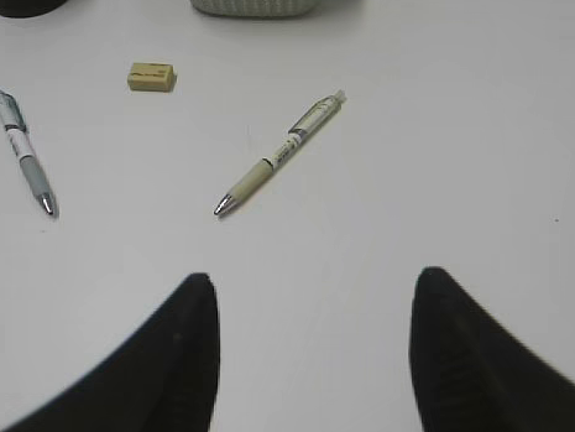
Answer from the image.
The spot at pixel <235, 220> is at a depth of 40.9 centimeters.
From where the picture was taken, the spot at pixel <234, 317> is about 36.9 centimeters away.
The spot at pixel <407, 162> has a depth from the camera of 43.1 centimeters.
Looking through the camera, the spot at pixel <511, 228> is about 39.5 centimeters away.
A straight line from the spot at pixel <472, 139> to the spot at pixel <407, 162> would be 5.5 centimeters long.
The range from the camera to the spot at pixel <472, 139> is 44.2 centimeters.
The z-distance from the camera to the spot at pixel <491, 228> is 39.6 centimeters.
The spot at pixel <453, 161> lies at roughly 43.0 centimeters from the camera.
